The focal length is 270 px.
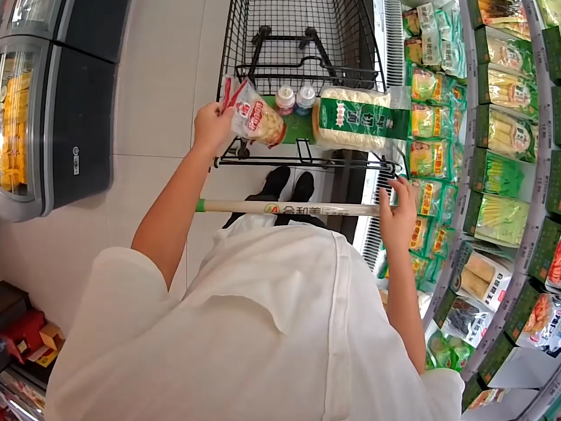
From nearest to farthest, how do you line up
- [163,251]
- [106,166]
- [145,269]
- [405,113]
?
[145,269] < [163,251] < [405,113] < [106,166]

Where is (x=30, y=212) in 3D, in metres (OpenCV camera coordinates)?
(-1.126, 0.014, 0.850)

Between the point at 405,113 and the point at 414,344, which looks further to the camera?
the point at 405,113

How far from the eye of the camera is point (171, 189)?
453 mm

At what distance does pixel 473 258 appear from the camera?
2.212 ft

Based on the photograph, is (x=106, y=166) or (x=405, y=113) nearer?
(x=405, y=113)

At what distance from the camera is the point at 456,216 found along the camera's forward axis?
0.771 meters

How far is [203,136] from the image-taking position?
1.737ft

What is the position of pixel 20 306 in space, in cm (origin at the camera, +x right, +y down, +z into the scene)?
(-272.4, 107.7, 176.0)

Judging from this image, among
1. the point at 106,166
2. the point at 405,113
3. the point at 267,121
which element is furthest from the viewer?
the point at 106,166

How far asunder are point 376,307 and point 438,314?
0.644 meters

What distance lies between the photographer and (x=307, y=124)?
2.589ft

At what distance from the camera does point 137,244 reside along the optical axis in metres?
0.393

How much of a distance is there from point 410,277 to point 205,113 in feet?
1.823

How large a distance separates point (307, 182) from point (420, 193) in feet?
2.235

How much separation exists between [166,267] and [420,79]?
1.119 meters

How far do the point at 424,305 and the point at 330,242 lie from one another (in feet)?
2.786

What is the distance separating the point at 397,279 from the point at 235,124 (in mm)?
505

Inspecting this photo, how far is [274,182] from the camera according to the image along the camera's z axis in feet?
5.063

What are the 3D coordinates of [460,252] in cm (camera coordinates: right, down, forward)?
(59.0, 13.6, 73.6)

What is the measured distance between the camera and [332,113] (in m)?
0.653

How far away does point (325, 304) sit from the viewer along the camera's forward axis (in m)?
0.308
